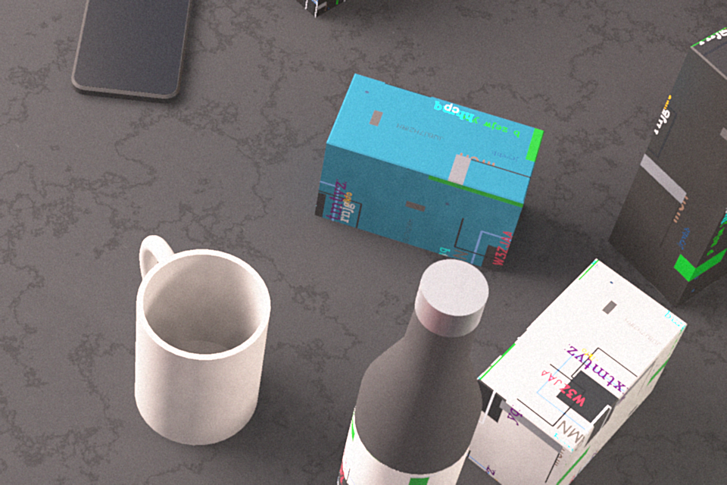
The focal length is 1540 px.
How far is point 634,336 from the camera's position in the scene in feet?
2.832

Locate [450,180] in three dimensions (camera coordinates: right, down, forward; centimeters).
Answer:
(5.2, -3.7, 91.8)

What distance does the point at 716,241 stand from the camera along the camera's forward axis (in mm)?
926

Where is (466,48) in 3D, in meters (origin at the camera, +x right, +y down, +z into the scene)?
(0.073, -0.137, 1.088)

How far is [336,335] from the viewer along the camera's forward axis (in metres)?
0.928

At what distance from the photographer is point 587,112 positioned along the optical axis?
1.065 m

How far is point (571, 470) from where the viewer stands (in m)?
0.859

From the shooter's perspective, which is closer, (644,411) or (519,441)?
(519,441)

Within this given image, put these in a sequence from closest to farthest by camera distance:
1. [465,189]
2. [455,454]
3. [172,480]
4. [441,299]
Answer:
[441,299] < [455,454] < [172,480] < [465,189]

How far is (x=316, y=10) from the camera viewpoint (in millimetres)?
1080

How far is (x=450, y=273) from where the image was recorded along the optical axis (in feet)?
2.222

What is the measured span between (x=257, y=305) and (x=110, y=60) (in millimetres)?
263

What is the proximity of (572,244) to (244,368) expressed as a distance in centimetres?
26.9

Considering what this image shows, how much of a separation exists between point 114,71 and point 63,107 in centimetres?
4.2

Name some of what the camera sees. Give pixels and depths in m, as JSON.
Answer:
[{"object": "box", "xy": [427, 172], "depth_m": 0.919}]

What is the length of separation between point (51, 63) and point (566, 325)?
40.0cm

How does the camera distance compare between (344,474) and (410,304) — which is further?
(410,304)

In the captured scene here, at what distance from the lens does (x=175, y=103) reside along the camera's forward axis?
3.353 feet
